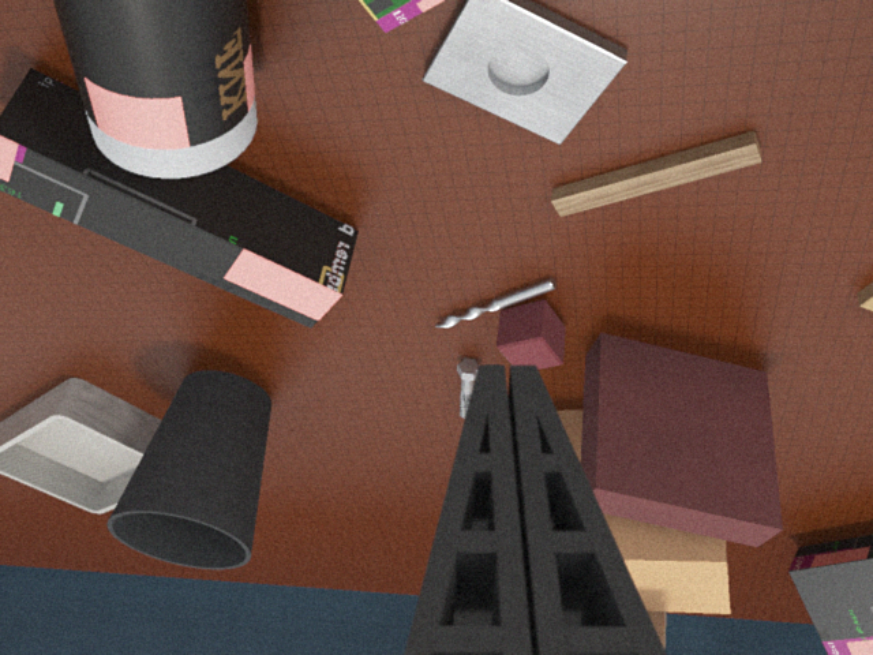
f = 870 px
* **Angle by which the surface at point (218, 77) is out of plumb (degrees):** 33°
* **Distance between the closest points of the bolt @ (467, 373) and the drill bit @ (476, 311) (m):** 0.03 m
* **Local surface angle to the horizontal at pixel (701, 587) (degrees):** 0°
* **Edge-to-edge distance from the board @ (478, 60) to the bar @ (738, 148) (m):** 0.03 m
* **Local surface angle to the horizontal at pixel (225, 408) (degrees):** 83°
